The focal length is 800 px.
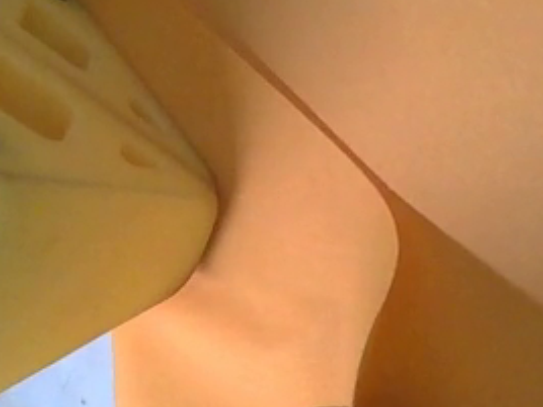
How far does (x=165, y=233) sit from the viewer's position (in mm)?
94

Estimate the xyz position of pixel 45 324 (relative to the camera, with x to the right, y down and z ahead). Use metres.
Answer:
(-0.023, 0.013, 0.087)

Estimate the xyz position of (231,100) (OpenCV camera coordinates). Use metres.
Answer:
(-0.005, -0.013, 0.100)

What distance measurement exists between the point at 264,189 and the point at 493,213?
29 millimetres

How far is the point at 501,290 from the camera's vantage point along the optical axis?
0.083m

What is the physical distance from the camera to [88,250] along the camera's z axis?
3.32 inches

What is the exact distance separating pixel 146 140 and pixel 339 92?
2.3 centimetres

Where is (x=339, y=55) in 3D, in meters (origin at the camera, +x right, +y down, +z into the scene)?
(0.008, -0.017, 0.090)

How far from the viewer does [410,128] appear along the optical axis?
86 mm

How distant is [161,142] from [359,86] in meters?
0.025

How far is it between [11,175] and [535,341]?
0.053 meters

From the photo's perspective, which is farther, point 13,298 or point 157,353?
point 157,353

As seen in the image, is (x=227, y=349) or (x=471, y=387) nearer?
(x=471, y=387)

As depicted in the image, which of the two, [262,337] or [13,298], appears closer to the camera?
[13,298]

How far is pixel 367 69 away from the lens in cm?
8.8

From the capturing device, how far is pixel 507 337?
8.3 centimetres

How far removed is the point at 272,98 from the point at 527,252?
3.5 cm

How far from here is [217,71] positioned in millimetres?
101

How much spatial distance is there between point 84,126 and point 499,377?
0.051 metres

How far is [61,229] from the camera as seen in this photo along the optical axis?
7.9 centimetres

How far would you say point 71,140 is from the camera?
0.082 metres
